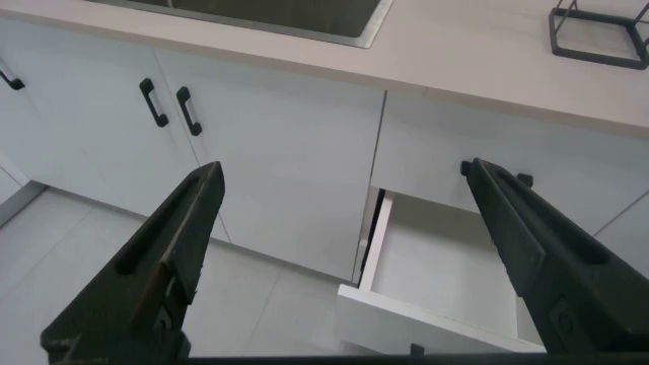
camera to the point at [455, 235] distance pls Maybe 0.748 m.
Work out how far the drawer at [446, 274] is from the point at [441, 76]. They're about 0.442 m apart.
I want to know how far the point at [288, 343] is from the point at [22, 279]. 0.845 m or so.
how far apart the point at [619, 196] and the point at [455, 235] They're about 0.328 m apart.
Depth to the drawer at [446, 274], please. 0.692 m.
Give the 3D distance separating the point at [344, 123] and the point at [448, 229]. Roughly 0.409 m in a straight line.
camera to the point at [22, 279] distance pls Its depth is about 1.013 m.
